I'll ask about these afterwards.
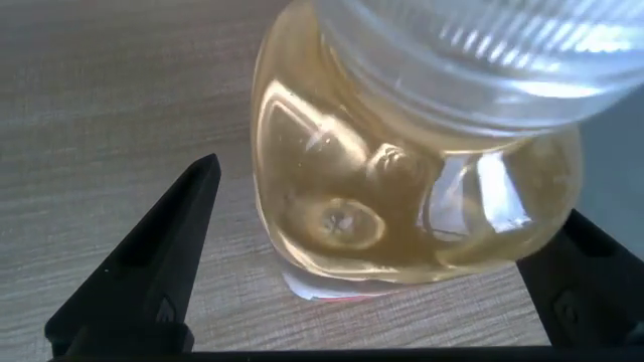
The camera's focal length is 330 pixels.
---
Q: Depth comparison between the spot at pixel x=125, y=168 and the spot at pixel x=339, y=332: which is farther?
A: spot at pixel x=125, y=168
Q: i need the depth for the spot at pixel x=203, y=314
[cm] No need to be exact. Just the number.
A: 18
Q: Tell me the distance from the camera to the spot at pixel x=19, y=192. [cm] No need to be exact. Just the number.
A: 20
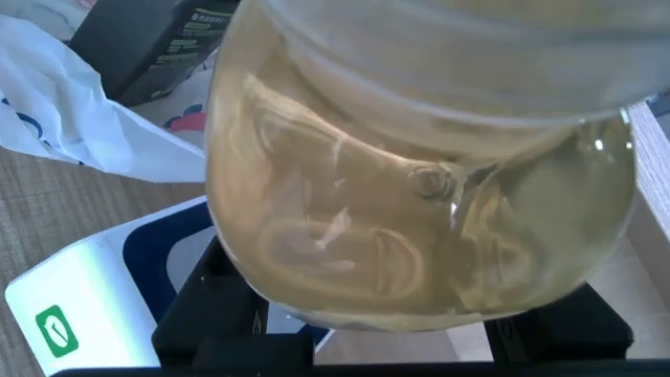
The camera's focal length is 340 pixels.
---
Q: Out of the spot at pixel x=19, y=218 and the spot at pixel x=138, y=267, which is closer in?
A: spot at pixel x=138, y=267
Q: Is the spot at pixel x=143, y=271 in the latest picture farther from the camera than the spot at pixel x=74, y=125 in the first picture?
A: No.
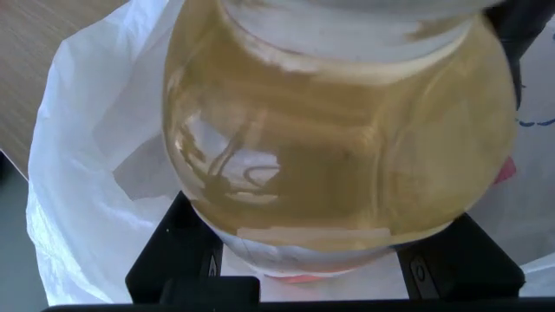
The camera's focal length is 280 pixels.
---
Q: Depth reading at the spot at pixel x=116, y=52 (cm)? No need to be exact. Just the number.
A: 19
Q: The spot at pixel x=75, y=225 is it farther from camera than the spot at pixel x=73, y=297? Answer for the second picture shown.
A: Yes.
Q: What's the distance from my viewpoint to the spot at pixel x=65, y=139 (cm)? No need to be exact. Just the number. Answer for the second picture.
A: 16
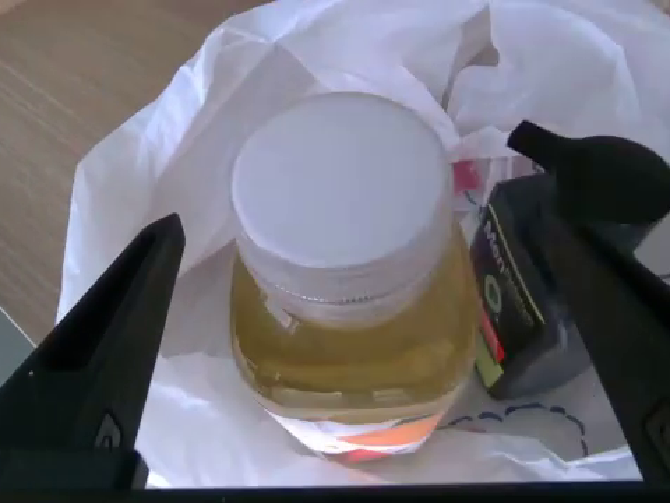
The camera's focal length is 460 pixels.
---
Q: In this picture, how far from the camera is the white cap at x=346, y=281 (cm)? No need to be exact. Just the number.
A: 8
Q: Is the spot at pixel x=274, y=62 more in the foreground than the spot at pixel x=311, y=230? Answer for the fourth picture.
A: No.
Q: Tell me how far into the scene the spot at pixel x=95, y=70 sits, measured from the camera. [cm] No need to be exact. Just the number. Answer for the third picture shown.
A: 18
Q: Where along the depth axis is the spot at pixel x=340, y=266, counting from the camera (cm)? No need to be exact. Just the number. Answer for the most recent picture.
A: 8
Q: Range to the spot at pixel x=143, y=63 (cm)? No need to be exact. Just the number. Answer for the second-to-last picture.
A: 20
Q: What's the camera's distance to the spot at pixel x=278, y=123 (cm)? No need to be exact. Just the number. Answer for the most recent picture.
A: 10
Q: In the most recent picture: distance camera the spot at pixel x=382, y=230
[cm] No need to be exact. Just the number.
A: 8
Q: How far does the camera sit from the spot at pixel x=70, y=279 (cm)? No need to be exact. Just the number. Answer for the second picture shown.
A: 14
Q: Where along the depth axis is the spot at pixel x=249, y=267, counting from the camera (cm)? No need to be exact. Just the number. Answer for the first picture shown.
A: 19
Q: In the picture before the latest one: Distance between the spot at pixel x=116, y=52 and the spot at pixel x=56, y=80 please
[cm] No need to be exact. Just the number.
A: 4
